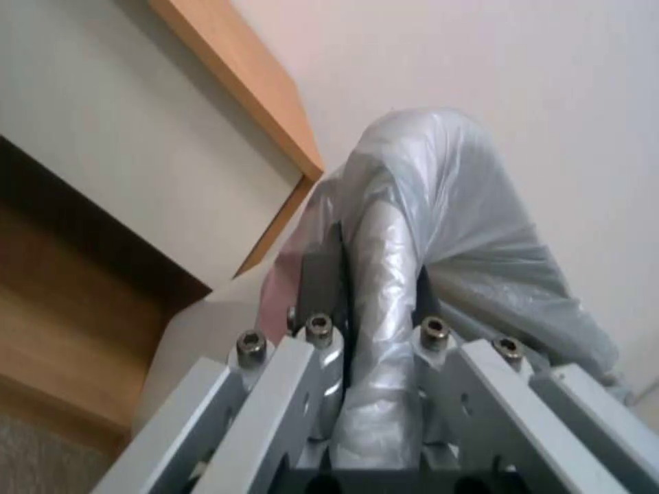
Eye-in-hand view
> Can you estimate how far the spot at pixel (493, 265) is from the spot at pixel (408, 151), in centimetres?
7.4
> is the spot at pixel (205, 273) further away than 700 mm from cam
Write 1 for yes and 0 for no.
0
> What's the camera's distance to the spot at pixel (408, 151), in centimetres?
12.4
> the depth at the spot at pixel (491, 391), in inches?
2.9
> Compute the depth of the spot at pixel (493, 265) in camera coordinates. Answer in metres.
0.165
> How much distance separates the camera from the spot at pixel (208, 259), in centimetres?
34.8
